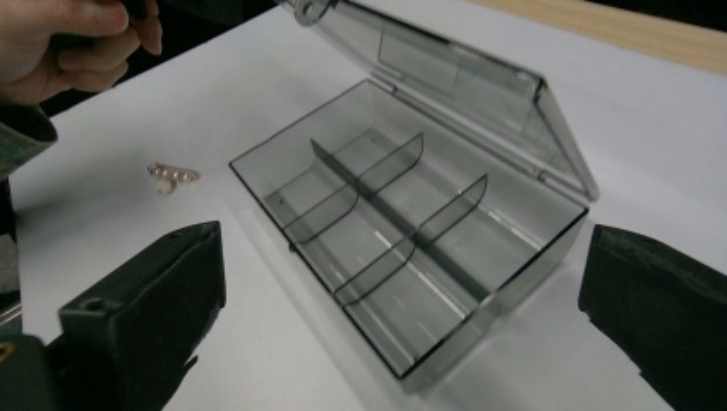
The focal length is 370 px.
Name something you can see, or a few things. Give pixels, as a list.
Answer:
- raised lid (446, 72)

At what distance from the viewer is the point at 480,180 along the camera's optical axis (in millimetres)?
227

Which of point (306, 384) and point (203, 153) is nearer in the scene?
point (306, 384)

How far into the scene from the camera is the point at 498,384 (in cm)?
18.0

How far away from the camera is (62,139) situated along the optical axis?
0.411m

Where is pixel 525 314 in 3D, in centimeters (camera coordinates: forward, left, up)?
(19.8, -8.7, -5.8)

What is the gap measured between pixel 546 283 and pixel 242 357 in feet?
0.581

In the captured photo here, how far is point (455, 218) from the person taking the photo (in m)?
0.238

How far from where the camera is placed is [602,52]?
0.322 meters

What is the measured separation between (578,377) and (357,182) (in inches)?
6.40

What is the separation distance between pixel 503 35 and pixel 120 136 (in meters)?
0.408

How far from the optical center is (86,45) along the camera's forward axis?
0.226 meters

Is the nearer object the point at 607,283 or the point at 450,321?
the point at 607,283

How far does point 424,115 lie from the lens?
24.7 centimetres

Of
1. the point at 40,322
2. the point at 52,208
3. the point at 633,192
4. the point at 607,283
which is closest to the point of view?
the point at 607,283

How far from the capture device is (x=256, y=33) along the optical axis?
1.587 feet

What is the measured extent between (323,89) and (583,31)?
276 millimetres

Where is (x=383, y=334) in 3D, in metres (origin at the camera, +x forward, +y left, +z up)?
(0.206, -0.011, -0.072)
